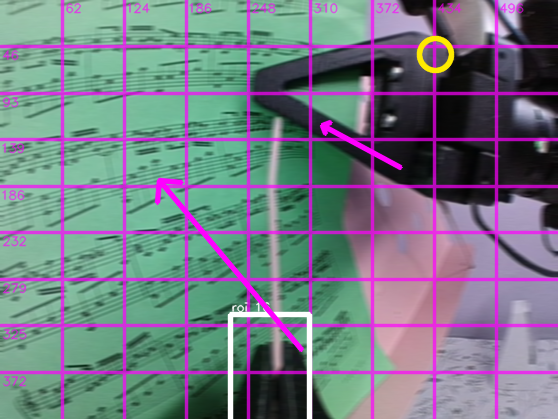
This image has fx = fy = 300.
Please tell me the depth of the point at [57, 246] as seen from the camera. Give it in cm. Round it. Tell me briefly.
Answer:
9 centimeters or so.
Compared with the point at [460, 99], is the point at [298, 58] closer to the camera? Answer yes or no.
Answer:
no
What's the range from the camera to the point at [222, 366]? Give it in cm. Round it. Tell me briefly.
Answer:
12 centimeters.
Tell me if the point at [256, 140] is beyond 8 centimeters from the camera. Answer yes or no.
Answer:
yes
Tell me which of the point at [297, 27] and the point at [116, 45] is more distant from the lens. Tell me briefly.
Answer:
The point at [297, 27] is deeper.
